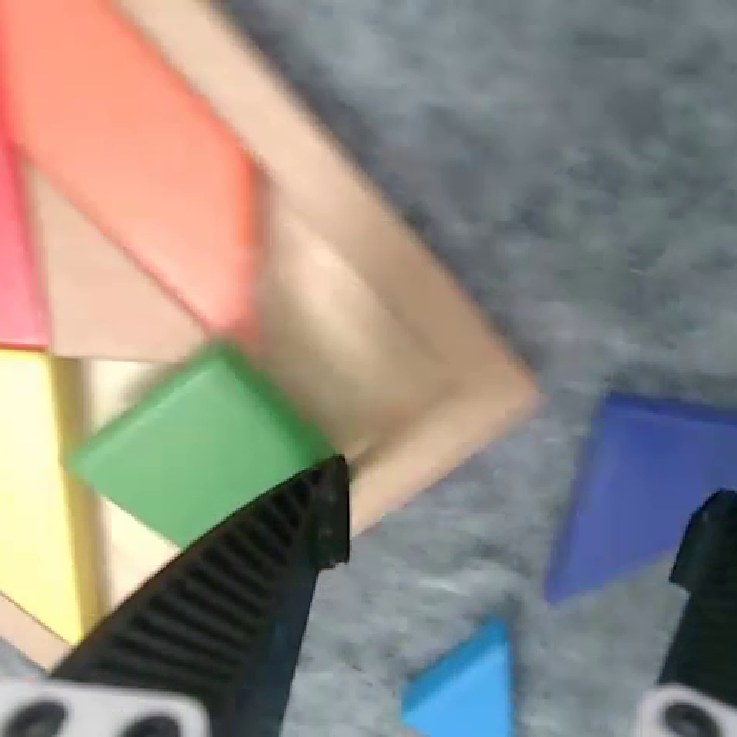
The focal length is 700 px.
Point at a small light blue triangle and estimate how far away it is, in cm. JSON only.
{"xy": [469, 684], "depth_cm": 14.9}
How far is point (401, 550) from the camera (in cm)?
14.5
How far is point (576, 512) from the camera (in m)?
0.131
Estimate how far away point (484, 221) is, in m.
0.115
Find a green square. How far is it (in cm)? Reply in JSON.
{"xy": [200, 447], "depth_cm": 12.1}
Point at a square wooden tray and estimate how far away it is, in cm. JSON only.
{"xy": [421, 360], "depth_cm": 12.4}
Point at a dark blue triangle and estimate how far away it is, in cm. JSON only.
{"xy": [690, 475], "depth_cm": 12.6}
